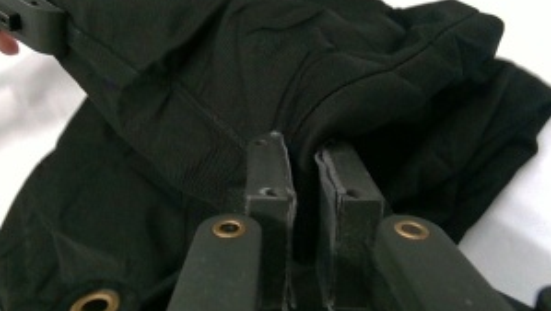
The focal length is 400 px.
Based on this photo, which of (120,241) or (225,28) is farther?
(120,241)

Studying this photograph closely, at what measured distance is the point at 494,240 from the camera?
0.132 metres

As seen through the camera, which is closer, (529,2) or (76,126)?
(529,2)

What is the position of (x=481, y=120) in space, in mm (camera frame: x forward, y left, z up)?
(128, -64, 11)

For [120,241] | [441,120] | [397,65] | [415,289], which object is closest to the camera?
[415,289]

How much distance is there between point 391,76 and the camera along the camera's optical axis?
104 millimetres

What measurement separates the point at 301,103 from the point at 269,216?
4.2 cm

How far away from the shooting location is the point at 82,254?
0.185m

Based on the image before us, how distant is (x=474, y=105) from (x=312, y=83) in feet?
0.195

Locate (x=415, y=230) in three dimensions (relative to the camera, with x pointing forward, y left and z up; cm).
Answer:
(7.0, -2.4, -1.3)

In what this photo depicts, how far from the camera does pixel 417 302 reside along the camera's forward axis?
54 mm

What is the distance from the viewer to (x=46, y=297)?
18.7cm

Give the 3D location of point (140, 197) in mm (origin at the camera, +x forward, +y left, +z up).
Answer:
(188, 64, -20)

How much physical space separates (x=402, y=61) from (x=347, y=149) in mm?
35

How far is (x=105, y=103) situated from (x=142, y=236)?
61 millimetres

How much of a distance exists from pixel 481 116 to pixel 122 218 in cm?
15.5

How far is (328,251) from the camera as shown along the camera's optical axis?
0.262ft

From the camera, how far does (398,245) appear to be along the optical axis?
66 millimetres

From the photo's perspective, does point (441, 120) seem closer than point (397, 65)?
No

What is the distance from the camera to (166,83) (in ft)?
0.523

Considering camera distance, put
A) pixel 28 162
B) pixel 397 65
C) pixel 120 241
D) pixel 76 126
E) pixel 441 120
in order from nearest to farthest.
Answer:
1. pixel 397 65
2. pixel 441 120
3. pixel 120 241
4. pixel 76 126
5. pixel 28 162

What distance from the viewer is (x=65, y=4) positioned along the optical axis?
0.547ft

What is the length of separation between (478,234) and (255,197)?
0.086 meters
